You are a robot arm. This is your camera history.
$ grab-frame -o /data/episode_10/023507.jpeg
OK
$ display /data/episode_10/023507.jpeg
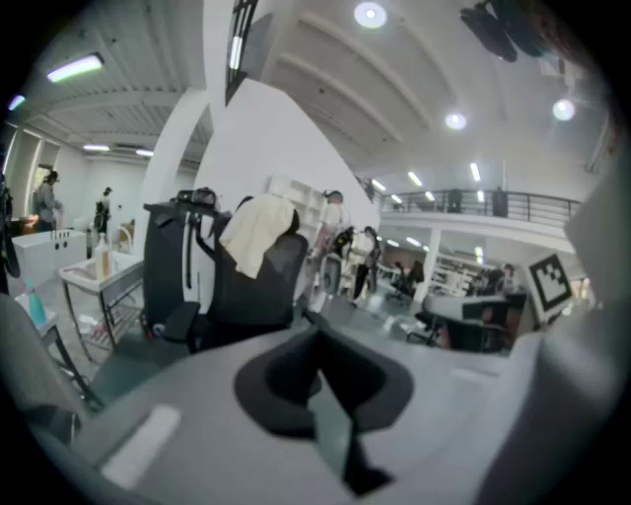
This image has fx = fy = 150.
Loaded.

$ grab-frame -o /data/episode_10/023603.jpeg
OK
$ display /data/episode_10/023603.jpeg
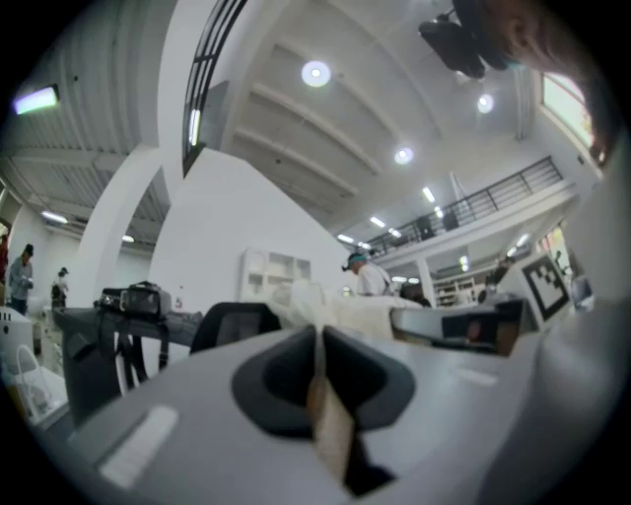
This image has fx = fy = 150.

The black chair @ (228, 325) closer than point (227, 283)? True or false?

True.

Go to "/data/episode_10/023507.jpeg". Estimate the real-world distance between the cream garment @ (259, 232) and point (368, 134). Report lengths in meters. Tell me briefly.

Somewhere around 6.70 meters.

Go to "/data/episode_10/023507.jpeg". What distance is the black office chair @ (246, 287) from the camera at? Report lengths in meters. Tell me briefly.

That's 0.72 meters.

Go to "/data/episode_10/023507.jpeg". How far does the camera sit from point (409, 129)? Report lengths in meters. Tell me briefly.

Approximately 4.01 meters.

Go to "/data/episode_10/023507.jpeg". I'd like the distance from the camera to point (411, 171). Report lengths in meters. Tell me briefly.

Maybe 4.62 meters.

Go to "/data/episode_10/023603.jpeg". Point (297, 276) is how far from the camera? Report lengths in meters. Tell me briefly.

2.12 meters.

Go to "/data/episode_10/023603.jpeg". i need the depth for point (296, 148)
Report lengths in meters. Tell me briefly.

I'd say 4.43 meters.

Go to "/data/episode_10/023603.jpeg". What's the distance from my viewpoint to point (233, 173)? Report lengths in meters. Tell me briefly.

Around 2.12 meters.

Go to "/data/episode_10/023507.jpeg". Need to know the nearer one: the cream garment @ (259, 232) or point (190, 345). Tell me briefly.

Should be point (190, 345).

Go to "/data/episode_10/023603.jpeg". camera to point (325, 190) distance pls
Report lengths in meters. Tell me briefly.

6.06 meters from the camera.

